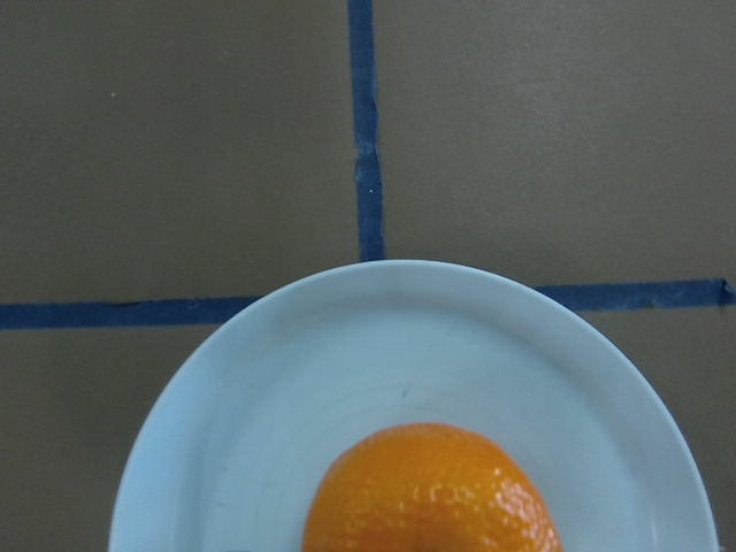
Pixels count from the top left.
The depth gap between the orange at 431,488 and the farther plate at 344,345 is 0.035 metres.
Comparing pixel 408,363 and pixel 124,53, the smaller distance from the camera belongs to pixel 408,363.
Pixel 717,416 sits 0.185 metres from the camera.
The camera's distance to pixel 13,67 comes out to 0.225 metres.
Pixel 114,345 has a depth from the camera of 0.202 metres.
